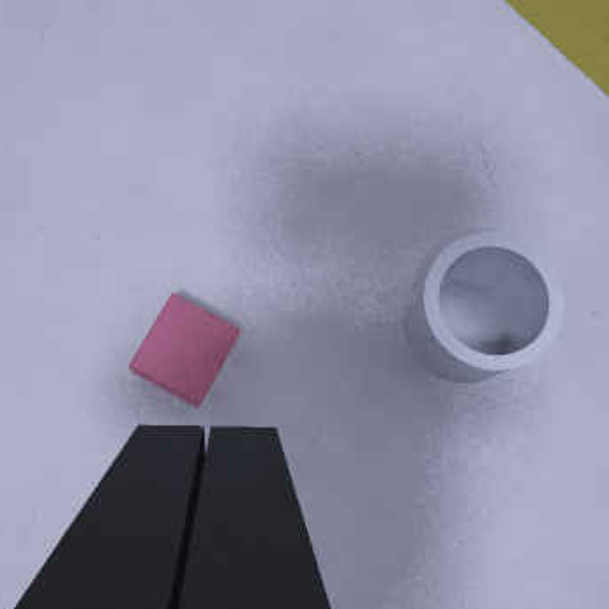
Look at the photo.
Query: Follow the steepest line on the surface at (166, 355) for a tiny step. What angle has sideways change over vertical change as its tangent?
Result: 90°
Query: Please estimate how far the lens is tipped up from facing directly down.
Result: 14°
